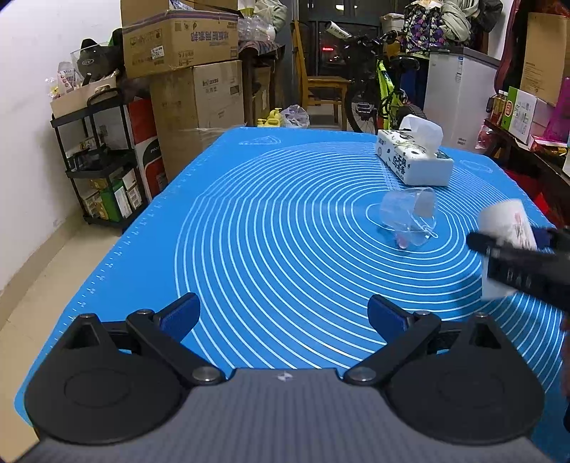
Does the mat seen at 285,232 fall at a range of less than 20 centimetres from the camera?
no
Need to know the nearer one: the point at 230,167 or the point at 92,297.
point at 92,297
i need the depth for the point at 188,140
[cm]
97.8
